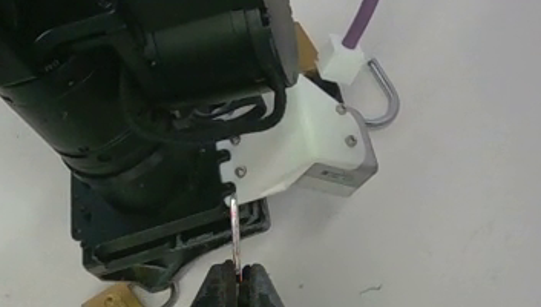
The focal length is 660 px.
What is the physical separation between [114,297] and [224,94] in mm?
206

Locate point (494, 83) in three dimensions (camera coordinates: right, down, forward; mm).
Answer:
(176, -54, 534)

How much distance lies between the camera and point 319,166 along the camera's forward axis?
0.308 metres

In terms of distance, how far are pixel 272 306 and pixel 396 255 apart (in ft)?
1.139

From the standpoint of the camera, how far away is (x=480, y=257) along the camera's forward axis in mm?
451

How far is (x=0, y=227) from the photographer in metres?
0.435

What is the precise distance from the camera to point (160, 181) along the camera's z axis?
307 mm

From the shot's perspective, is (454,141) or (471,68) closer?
(454,141)

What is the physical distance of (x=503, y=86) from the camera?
0.533 metres

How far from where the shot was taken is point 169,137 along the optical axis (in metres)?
0.270

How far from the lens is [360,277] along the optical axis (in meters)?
0.437

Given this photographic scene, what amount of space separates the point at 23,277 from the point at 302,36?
274 millimetres

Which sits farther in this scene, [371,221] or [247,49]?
[371,221]

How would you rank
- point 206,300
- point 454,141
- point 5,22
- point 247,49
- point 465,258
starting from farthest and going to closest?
1. point 454,141
2. point 465,258
3. point 247,49
4. point 5,22
5. point 206,300

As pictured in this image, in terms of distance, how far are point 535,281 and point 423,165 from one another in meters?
0.110

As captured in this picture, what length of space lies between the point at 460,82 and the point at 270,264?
0.219m

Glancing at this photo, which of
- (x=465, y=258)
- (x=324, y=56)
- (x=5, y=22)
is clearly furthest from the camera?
(x=324, y=56)

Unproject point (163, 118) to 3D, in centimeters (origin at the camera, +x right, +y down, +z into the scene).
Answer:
(-4.3, -1.3, 26.6)

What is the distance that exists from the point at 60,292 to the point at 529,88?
38.5cm

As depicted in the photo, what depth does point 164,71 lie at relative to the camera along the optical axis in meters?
0.240

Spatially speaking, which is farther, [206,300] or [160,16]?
[160,16]

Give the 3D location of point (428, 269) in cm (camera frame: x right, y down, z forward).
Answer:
(10.5, 7.8, 44.4)

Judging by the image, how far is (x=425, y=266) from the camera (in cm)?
44.4
